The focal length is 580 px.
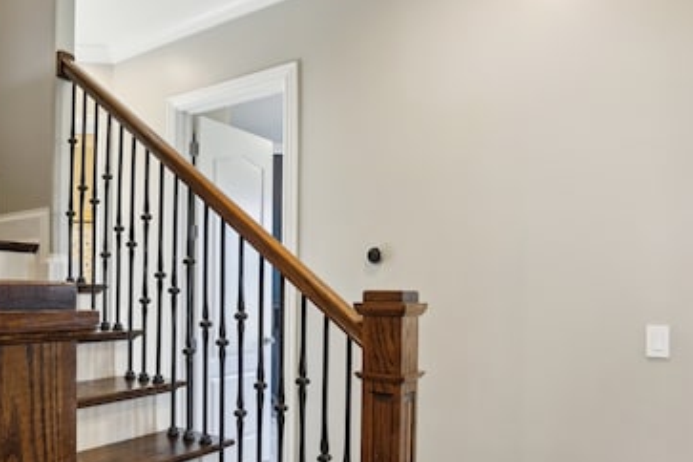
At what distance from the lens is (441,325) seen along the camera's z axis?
2516mm

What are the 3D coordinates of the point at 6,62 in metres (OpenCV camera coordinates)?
(-1.48, -0.74, 2.40)

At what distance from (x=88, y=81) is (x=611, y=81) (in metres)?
1.95

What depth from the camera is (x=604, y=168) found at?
91.6 inches

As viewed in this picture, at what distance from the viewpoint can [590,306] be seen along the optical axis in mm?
2295

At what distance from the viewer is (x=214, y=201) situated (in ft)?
6.12

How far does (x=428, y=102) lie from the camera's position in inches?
105

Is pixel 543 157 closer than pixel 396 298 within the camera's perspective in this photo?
No

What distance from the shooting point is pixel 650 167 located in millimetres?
2265

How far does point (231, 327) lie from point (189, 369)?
1529 mm

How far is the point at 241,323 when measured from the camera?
6.38 feet

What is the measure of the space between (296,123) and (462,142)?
0.84 meters

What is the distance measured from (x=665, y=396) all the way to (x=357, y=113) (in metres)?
1.67

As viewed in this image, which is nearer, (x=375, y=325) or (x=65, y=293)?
(x=65, y=293)

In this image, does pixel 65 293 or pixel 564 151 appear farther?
pixel 564 151

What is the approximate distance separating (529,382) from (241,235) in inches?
51.7

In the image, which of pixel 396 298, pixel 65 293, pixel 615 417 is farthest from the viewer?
pixel 615 417

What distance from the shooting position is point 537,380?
2337 mm

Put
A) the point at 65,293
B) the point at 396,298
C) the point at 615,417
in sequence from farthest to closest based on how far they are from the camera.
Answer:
the point at 615,417
the point at 396,298
the point at 65,293

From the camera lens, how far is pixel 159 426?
1.91 metres

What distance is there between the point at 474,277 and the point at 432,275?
17 centimetres

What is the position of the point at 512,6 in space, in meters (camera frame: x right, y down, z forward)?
(0.63, -0.87, 2.53)

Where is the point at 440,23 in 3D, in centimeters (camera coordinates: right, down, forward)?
(37, -86, 267)
